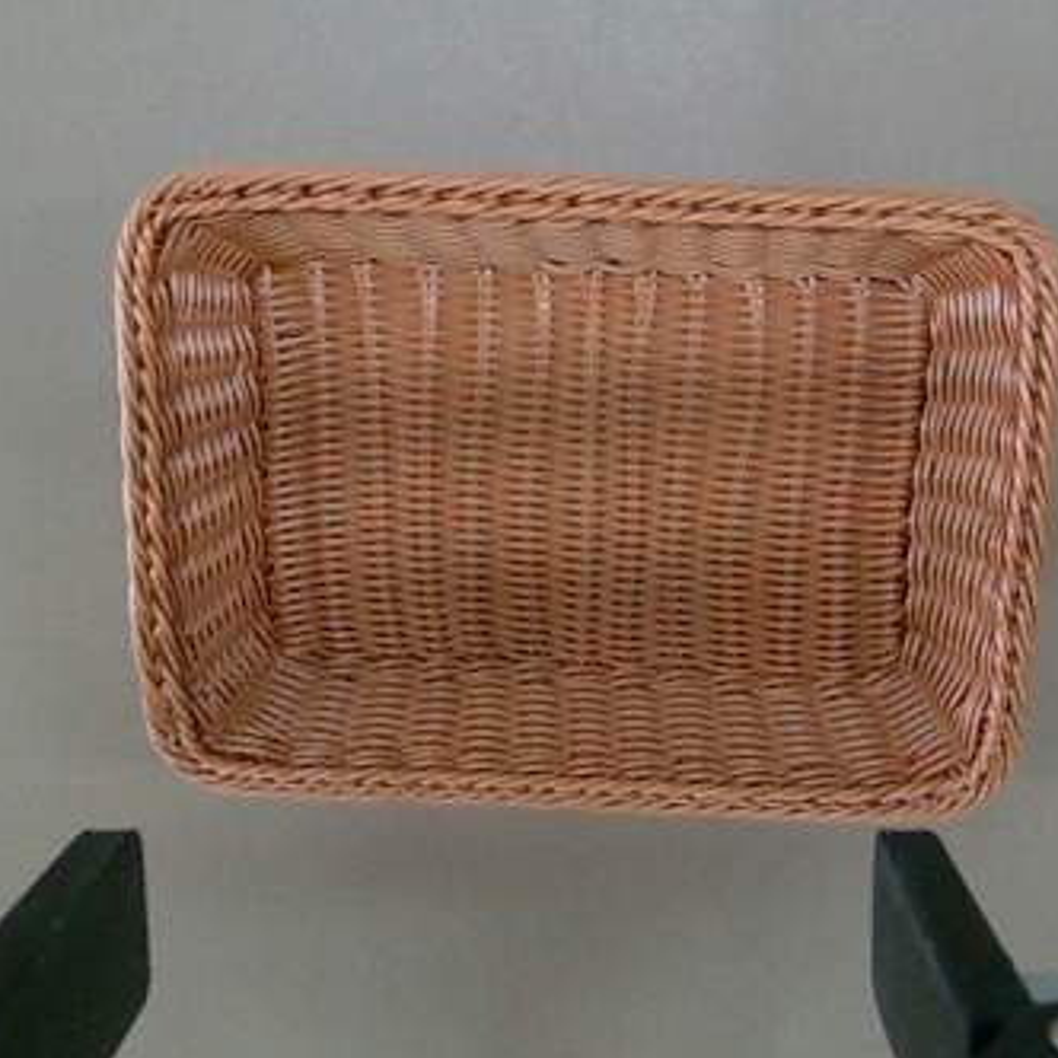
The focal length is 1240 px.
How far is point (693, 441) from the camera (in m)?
0.515
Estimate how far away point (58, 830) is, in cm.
56.1
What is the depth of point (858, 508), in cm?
52.0
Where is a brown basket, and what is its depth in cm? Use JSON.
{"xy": [626, 495], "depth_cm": 52.1}
